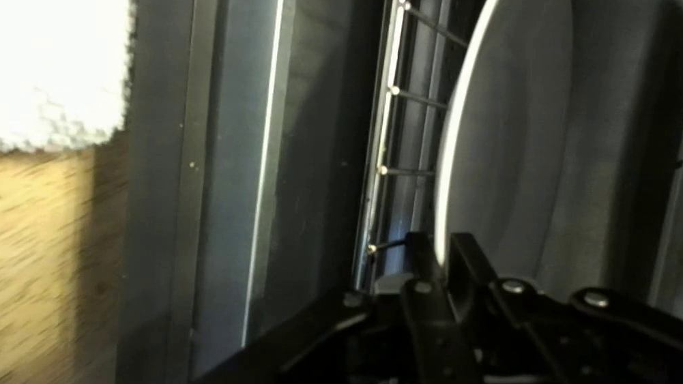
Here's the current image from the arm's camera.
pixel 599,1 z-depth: 300 mm
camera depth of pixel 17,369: 155 mm
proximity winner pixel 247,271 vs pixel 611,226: pixel 247,271
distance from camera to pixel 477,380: 86 mm
